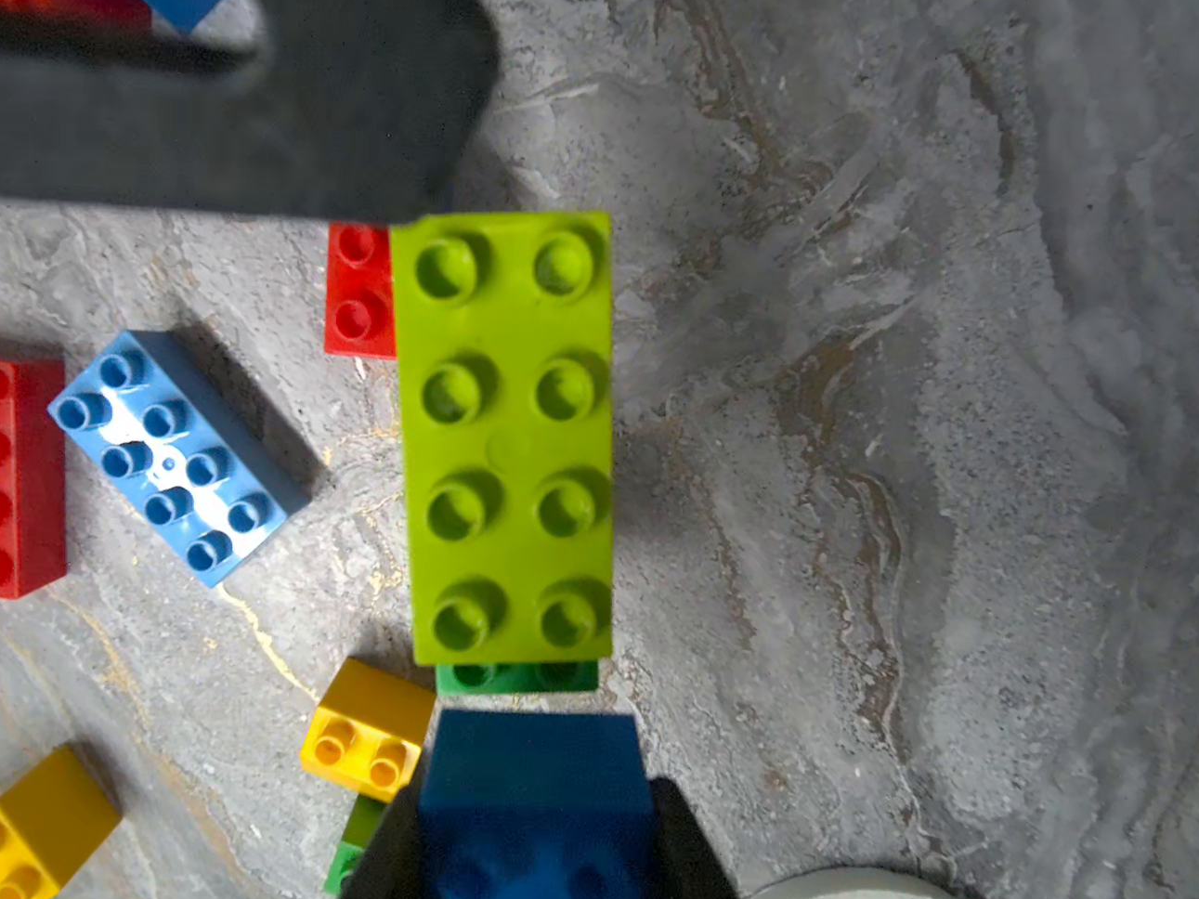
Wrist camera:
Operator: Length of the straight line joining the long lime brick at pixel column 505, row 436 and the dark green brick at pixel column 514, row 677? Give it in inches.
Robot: around 1.7 inches
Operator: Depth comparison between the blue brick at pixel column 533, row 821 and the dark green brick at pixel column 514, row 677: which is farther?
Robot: the dark green brick
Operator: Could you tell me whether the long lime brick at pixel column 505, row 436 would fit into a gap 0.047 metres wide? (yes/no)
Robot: yes
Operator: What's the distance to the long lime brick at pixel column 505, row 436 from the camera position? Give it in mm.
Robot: around 94 millimetres
